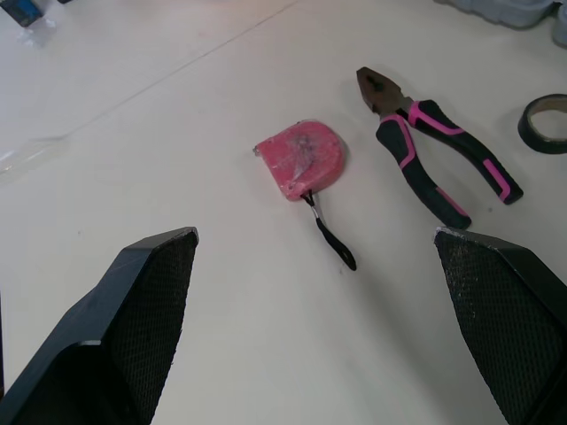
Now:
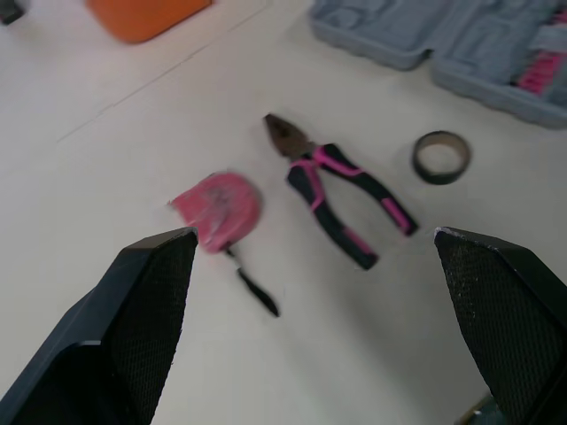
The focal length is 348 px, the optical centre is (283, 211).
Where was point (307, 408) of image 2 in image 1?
[380, 364]
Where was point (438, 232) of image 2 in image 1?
on the gripper
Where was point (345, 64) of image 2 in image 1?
[451, 20]
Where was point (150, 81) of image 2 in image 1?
[240, 33]
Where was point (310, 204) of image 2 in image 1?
[399, 161]
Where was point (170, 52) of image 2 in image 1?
[262, 6]
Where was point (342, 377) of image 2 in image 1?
[420, 338]
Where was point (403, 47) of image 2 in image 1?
[523, 1]
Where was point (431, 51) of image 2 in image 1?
[559, 5]
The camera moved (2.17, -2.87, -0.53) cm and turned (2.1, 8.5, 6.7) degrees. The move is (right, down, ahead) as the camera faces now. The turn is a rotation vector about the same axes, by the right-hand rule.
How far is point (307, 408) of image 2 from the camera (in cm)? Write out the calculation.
Match in image 1: (380, 364)
Lens distortion: small
With the camera's turn undone = (380, 364) rotated by (-2.1, -8.5, -6.7) degrees = (345, 365)
Shift in y = 365 - 408 = -43 px
Pixels from centre = 365 - 211 = 154 px
Depth = (focal length × move down - pixels from centre × move ahead) / shift = (348 × (-2.87) - 154 × (-0.53)) / (-43) = (-998.76 - (-81.62)) / (-43) = -917.14 / (-43) = 21.3 cm
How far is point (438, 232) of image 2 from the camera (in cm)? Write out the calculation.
Match in image 1: it moves with the camera, so can't triangulate
Depth by eye ≈ 10.2 cm
